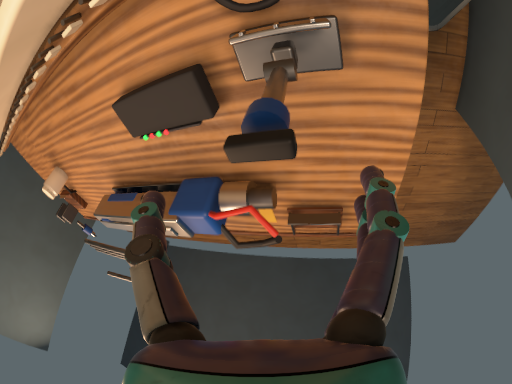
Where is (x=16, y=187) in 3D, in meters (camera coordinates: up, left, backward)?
(0.055, 2.940, -1.460)

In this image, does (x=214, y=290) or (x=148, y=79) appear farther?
(x=214, y=290)

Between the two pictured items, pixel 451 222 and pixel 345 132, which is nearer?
pixel 345 132

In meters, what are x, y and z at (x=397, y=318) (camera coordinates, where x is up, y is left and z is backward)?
(-1.723, -1.928, -2.140)

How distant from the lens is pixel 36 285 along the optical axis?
5.142 feet

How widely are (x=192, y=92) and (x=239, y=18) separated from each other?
0.670 ft

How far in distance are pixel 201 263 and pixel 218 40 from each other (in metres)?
3.681

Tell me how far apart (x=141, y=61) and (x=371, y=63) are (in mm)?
575

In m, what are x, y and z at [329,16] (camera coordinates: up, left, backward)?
(0.324, -0.136, -0.289)

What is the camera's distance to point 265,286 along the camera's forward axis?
119.96 inches

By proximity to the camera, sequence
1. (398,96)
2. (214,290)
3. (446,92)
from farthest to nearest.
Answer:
1. (214,290)
2. (446,92)
3. (398,96)

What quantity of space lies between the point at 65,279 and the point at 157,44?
3.360 metres

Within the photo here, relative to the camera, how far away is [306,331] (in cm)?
245.5

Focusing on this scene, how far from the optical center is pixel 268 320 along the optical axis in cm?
269.8

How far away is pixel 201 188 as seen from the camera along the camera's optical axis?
750 mm

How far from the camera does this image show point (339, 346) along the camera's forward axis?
0.035 m

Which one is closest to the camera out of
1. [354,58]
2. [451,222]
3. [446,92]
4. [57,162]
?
[354,58]

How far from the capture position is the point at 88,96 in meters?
0.558

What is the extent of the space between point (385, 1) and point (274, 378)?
1.725ft

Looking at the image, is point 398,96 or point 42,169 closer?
point 398,96

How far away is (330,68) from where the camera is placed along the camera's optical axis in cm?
37.4

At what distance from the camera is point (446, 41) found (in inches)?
24.84

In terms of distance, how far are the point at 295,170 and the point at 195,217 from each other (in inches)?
14.33
